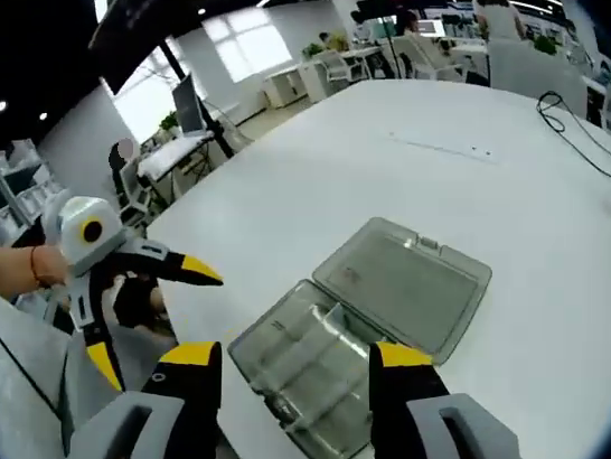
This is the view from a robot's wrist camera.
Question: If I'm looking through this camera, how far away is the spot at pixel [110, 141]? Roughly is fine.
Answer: 3.10 metres

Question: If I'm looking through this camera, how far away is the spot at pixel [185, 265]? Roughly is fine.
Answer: 0.22 metres

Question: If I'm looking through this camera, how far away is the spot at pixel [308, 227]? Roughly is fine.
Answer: 0.37 metres

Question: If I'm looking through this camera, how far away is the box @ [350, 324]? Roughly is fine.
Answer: 0.22 metres

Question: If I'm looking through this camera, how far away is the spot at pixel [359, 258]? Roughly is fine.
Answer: 0.26 metres

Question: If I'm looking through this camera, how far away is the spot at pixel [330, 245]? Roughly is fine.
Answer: 0.33 metres

